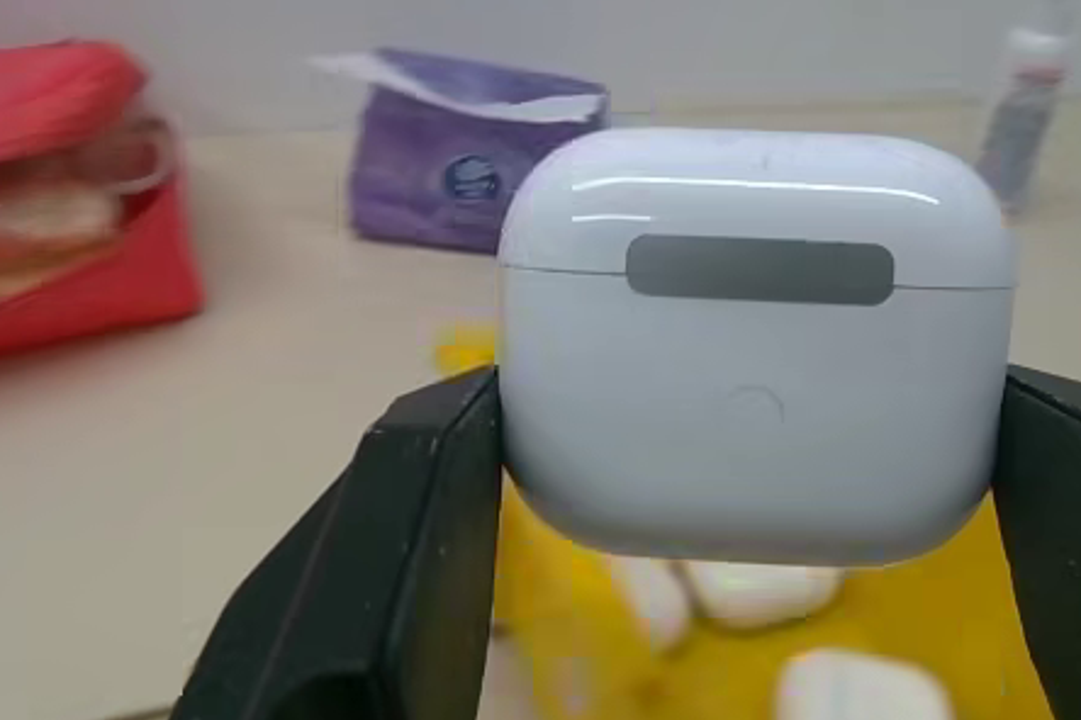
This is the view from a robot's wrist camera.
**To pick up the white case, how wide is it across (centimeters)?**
5.0 centimetres.

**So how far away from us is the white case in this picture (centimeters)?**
9.3 centimetres.

